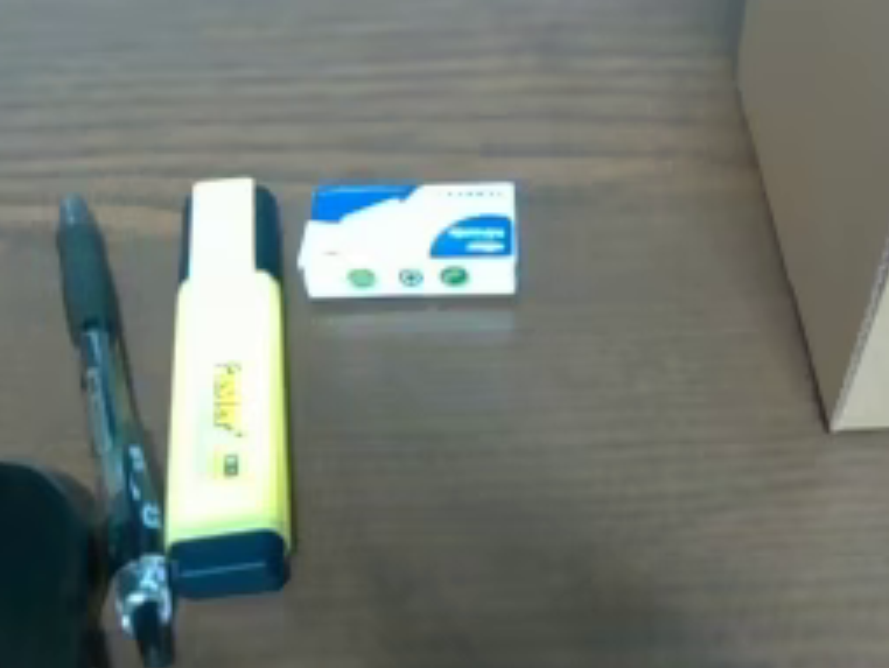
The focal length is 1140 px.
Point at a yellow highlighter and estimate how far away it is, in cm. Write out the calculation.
Position in the image: (225, 389)
Opposite edges: (173, 388), (285, 388)
Apparent size = 285 - 173 = 112 px
Real size ~ 2.5 cm
Distance = focal length * real size / apparent size = 1140 * 2.5 / 112 = 25.4 cm
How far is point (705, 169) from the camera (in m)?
0.314
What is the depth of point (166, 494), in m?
0.238
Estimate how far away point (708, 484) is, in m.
0.251
